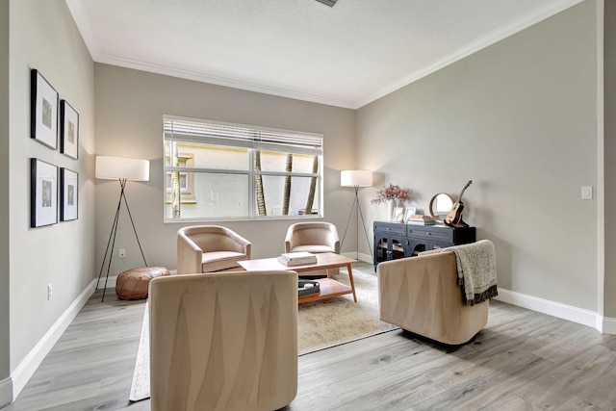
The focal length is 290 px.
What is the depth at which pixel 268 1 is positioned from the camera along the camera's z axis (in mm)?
2656

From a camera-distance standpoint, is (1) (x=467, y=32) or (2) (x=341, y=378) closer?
(2) (x=341, y=378)

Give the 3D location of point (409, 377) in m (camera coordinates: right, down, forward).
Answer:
(0.62, 1.05, 1.78)

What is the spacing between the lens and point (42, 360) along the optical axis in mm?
1981

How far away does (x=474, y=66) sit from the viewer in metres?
3.43

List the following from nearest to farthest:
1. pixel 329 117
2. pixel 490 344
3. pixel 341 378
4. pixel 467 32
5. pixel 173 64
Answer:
1. pixel 341 378
2. pixel 490 344
3. pixel 467 32
4. pixel 173 64
5. pixel 329 117

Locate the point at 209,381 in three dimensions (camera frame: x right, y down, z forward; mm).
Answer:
(-442, 788, 1309)

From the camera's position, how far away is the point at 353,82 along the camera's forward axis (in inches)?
175

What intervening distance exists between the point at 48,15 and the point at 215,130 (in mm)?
2257

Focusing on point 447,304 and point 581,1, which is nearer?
point 447,304

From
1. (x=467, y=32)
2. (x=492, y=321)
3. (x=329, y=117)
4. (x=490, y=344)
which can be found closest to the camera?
(x=490, y=344)

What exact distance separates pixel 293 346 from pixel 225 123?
12.0ft

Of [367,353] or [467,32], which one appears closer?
[367,353]

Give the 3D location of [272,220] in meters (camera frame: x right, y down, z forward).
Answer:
(-0.57, 0.25, 4.71)

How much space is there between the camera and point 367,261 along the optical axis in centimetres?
511

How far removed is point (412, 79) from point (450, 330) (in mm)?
3491

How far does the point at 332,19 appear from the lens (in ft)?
9.58

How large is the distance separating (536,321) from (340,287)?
1.79 m

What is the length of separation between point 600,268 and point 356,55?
3235 millimetres

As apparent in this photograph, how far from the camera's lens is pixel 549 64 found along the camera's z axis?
2783mm

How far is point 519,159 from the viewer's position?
3.01 meters

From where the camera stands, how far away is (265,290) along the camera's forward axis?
138cm

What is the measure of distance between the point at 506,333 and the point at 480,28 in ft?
9.83
